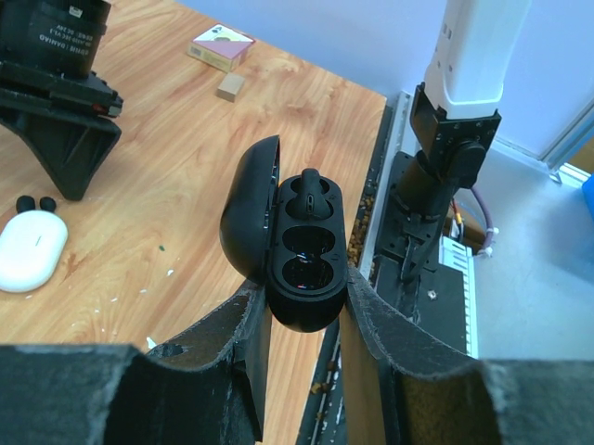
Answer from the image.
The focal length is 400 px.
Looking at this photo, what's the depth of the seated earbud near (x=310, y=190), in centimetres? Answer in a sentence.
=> Looking through the camera, the seated earbud near (x=310, y=190) is about 13.7 cm away.
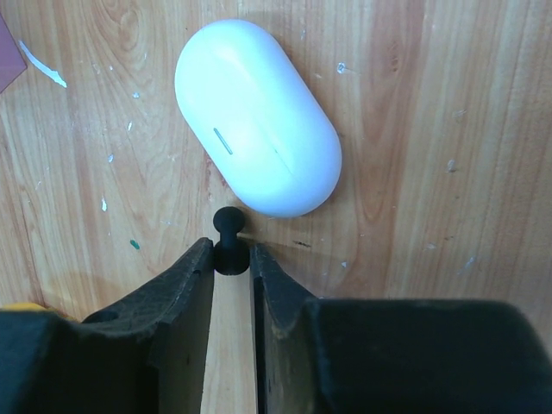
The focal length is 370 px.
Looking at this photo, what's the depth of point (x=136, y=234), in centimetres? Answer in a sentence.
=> Looking through the camera, point (x=136, y=234) is about 17.7 cm away.
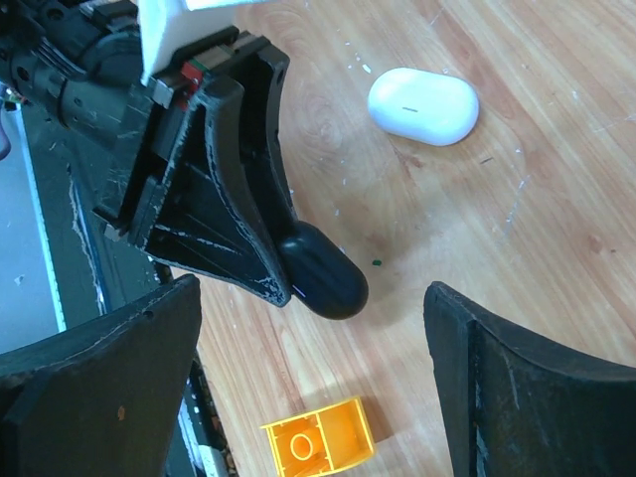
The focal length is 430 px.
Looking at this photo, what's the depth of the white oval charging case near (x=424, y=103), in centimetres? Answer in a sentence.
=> Looking through the camera, the white oval charging case near (x=424, y=103) is about 23.9 cm away.
